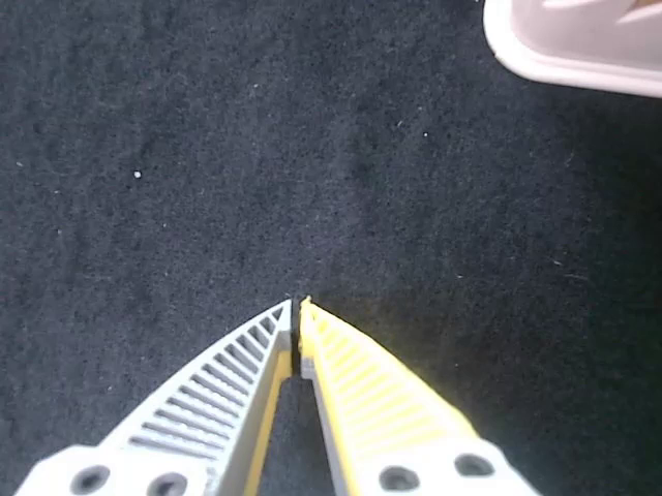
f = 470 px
The depth at the point at (197, 302) is fourteen centimetres.
Seen from the camera, the point at (344, 235) lies at a depth of fourteen centimetres.
The z-distance from the camera to the point at (523, 299) is thirteen centimetres.
In this image, the depth of the point at (424, 38) is roughly fourteen centimetres.
